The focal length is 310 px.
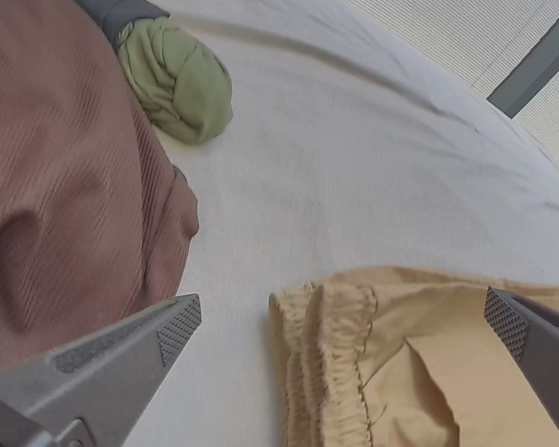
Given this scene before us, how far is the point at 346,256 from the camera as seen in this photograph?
253 mm

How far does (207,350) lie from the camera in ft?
0.575

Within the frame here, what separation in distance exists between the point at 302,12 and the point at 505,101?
1113mm

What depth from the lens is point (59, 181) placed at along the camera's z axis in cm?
13.0

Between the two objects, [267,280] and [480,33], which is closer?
[267,280]

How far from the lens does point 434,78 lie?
73.7 centimetres

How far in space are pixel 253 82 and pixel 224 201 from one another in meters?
0.170

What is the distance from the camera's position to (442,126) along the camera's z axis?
20.72 inches

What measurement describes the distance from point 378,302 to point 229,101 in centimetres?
19.7

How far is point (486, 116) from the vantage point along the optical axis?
787 mm

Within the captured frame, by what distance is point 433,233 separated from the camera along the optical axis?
31.8cm

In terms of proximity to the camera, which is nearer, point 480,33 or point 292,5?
point 292,5

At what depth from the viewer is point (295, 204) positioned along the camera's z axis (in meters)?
0.259

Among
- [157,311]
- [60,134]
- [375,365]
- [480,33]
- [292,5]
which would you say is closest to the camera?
[157,311]

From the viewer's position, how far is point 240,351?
183 millimetres

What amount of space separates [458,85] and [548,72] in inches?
21.57

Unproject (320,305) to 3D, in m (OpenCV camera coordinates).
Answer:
(0.021, 0.044, 0.164)

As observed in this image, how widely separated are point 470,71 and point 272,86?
1.232 metres

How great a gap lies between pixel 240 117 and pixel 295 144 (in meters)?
0.061

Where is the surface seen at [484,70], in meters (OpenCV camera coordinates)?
(0.917, -0.654, 1.043)

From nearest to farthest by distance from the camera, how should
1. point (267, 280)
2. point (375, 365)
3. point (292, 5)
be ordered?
point (375, 365)
point (267, 280)
point (292, 5)

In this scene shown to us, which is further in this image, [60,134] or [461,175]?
[461,175]

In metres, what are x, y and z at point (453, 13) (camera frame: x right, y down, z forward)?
(0.686, -0.823, 0.891)
